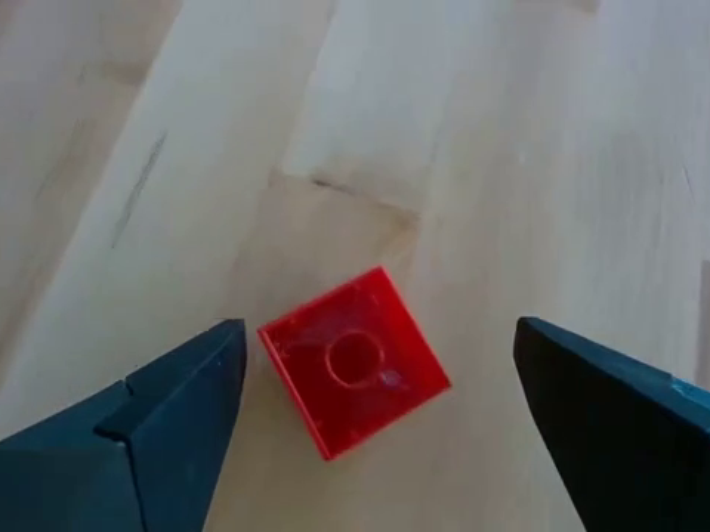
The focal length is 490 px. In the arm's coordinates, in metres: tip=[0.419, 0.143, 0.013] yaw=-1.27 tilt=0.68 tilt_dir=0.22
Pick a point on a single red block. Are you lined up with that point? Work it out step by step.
Single red block: pixel (354, 364)
Going straight down, the gripper lands at: (395, 345)
Offset right in the picture ≈ -0.009 m
Offset up in the picture ≈ -0.005 m
Picture right, in the arm's axes = (cos(yaw), sin(yaw)) = (cos(-1.27), sin(-1.27)) = (0.296, -0.955)
Picture up, in the arm's axes = (-sin(yaw), cos(yaw)) = (0.955, 0.296)
Move = offset right · picture right + offset up · picture up = -0.009 · (0.296, -0.955) + (-0.005) · (0.955, 0.296) = (-0.007, 0.007) m
New position = tip + move = (0.419, 0.143) + (-0.007, 0.007) = (0.412, 0.150) m
Distance to move = √((-0.007)² + 0.007²) = 0.010 m
Lined up (within 0.02 m)? 0.010 < 0.02, so yes
